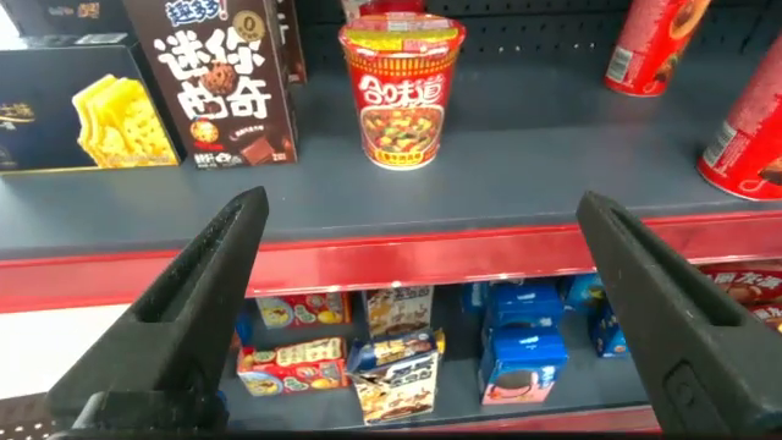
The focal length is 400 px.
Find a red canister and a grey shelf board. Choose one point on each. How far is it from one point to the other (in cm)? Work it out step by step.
Red canister: pixel (664, 20), depth ≈ 39.3 cm
Grey shelf board: pixel (590, 127), depth ≈ 39.3 cm
Gap in the image plane ≈ 12.9 cm
Depth gap = 39.3 - 39.3 = 0.0 cm
Straight-line distance = √(gap in the image plane² + depth gap²) = √(12.9² + 0.0²) = 12.9 cm
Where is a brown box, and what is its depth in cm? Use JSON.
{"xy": [186, 23], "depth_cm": 27.4}
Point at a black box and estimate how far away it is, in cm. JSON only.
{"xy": [80, 115], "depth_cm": 32.2}
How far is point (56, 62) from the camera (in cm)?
29.6
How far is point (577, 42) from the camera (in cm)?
50.1
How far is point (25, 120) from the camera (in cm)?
32.4
